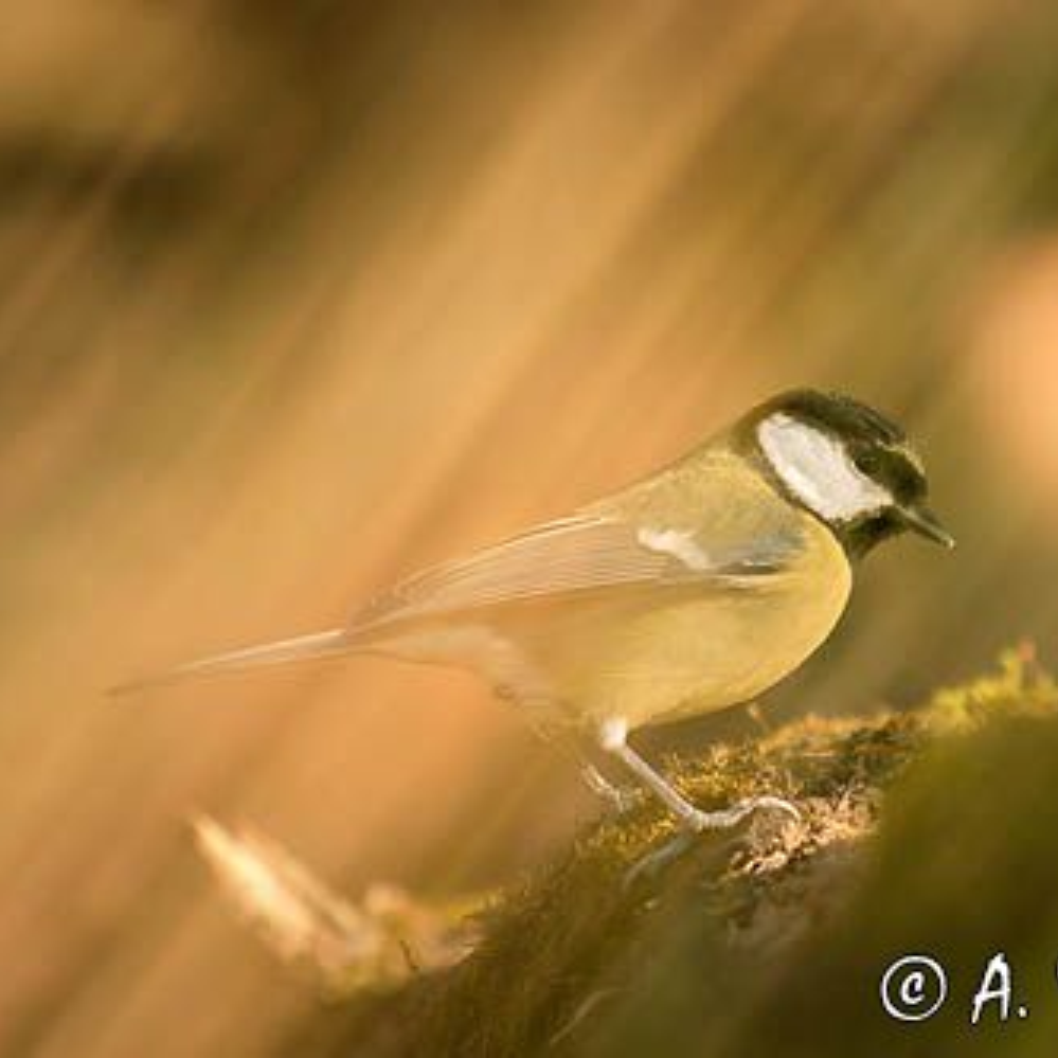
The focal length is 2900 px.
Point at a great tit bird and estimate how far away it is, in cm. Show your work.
Position in the image: (659, 589)
Edge pixels: (131, 684), (926, 487)
Apparent size = sqrt((926 - 131)^2 + (684 - 487)^2) = 819 px
Actual size: about 13.2 cm
Depth = focal length * actual size / apparent size = 2900 * 13.2 / 819 = 46.7 cm
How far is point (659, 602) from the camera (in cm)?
46.4
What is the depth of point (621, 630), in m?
0.463
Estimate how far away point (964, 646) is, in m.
0.539
